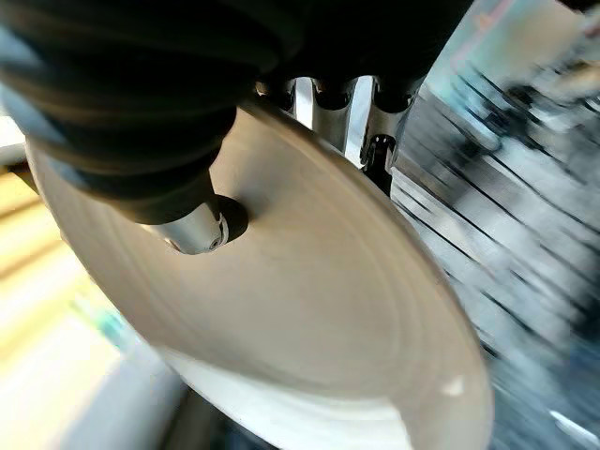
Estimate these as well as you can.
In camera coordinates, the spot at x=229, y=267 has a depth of 161 millimeters.
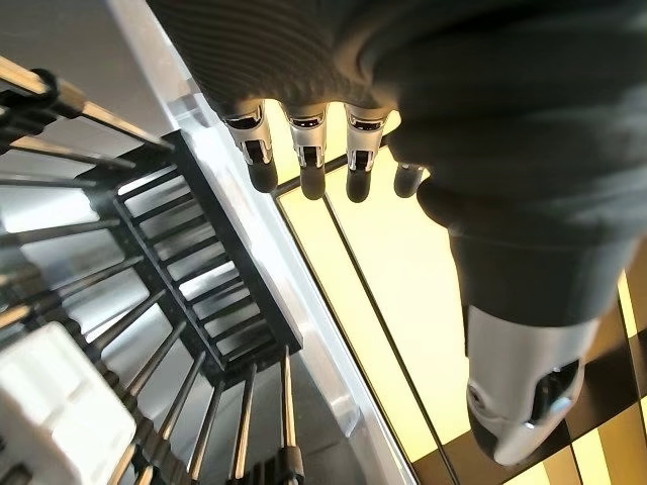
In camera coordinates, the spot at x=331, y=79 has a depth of 80 millimeters.
